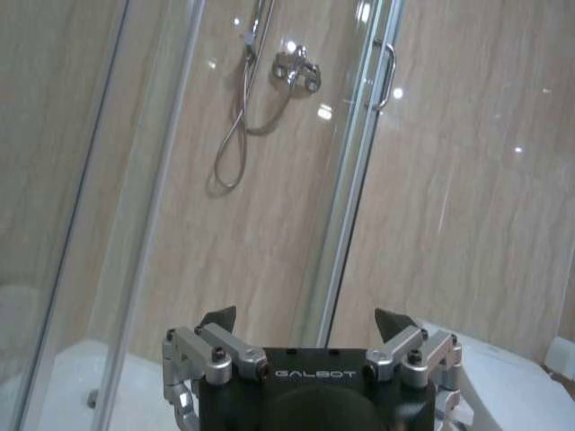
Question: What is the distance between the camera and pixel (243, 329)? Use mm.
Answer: Roughly 1173 mm

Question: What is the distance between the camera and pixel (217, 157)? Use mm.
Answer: Roughly 1192 mm

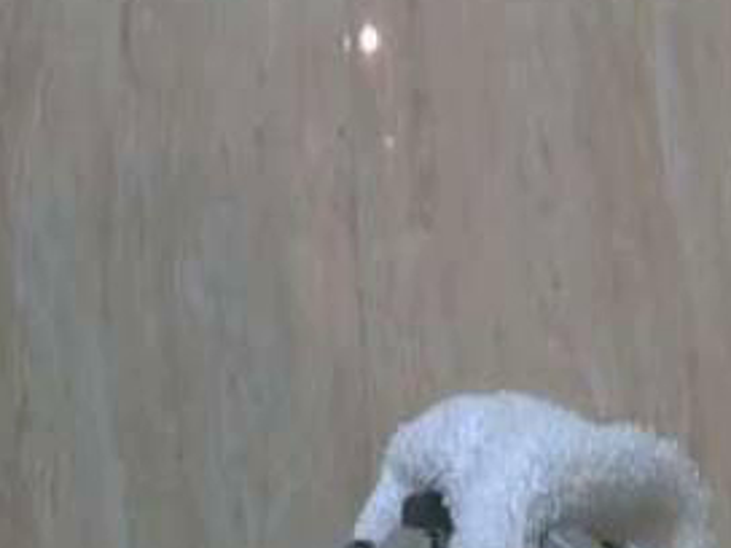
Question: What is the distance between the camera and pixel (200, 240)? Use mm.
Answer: Roughly 328 mm

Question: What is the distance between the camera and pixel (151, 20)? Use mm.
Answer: Roughly 334 mm

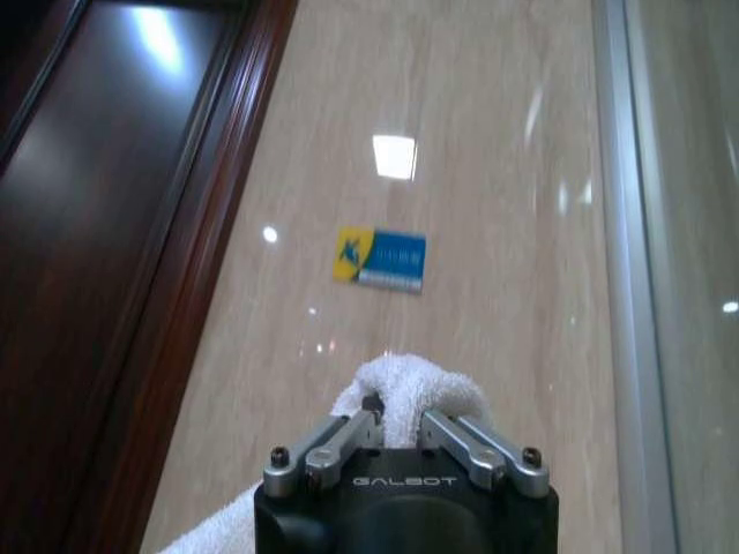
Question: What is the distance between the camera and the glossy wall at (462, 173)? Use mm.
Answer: Roughly 555 mm

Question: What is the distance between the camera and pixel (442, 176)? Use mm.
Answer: Roughly 557 mm

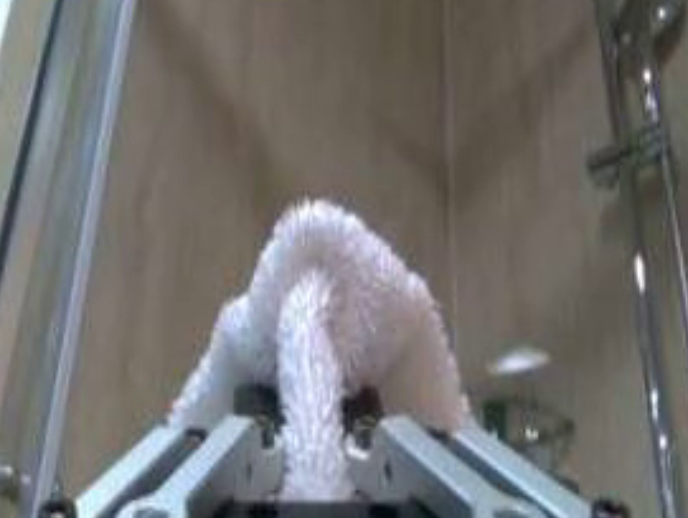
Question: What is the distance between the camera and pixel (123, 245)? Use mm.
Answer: Roughly 1070 mm

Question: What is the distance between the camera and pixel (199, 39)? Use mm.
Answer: Roughly 1263 mm

